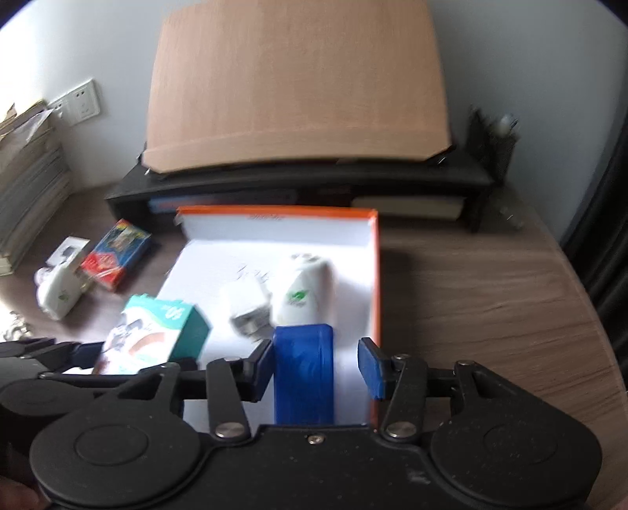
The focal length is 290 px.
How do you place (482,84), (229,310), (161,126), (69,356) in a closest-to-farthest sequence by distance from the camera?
1. (69,356)
2. (229,310)
3. (161,126)
4. (482,84)

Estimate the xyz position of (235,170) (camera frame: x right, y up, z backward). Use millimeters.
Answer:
(-91, 119, -311)

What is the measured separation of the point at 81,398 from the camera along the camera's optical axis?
8.3cm

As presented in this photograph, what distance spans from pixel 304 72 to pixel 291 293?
0.266m

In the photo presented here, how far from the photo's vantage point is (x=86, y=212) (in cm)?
44.4

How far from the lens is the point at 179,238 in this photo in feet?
1.170

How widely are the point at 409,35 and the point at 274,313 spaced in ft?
1.220

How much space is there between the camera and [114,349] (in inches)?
6.60

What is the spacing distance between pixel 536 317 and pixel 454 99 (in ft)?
1.238

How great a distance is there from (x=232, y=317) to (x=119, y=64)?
1.729 feet

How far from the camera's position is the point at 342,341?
9.51 inches

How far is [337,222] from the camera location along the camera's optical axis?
11.87 inches

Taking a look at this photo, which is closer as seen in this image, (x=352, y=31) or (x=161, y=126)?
(x=352, y=31)

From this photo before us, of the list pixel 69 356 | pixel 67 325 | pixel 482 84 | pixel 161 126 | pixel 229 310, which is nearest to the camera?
pixel 69 356

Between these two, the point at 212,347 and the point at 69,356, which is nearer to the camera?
the point at 69,356

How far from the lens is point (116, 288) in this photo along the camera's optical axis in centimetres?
30.1

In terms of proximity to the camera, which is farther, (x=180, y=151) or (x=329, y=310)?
(x=180, y=151)

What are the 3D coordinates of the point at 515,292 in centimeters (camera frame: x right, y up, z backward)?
(22.2, -1.9, -26.9)

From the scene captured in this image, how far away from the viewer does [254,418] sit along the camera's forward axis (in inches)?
7.13

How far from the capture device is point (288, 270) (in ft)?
0.731

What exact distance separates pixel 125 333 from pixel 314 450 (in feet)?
0.603

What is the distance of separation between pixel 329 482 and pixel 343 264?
0.872 feet

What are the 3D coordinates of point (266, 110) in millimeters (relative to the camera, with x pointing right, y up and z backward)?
(-58, 194, -305)
